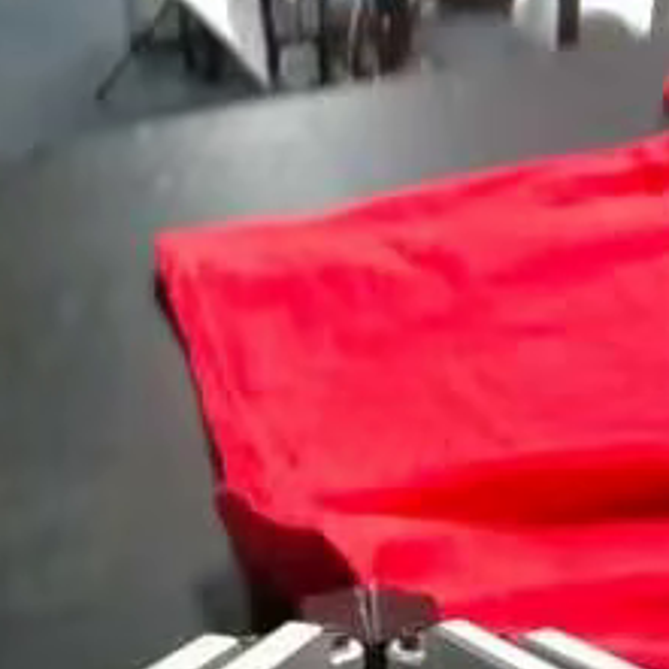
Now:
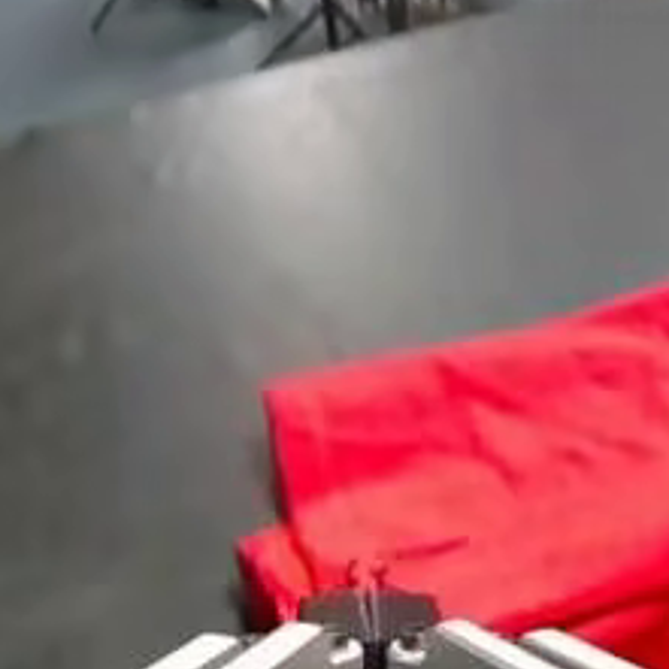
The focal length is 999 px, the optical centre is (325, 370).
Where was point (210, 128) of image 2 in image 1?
[207, 145]
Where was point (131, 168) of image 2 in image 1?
[134, 176]
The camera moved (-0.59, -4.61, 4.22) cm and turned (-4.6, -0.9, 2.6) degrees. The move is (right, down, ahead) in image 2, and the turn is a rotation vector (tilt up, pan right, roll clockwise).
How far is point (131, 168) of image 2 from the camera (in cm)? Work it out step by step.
Same point in image 1: (134, 176)
Lens distortion: small
Without the rotation = (134, 176) rotated by (4.6, 0.9, -2.6) degrees = (136, 101)
Disparity in y = 101 − 168 = -67 px
Pixels from centre = 101 − 370 = -269 px
Depth = (focal length × move down − pixels from centre × move ahead) ÷ disparity = (999 × (-4.61) − (-269) × 4.22) ÷ (-67) = (-4605.39 − (-1135.18)) ÷ (-67) = -3470.21 ÷ (-67) = 51.8 cm
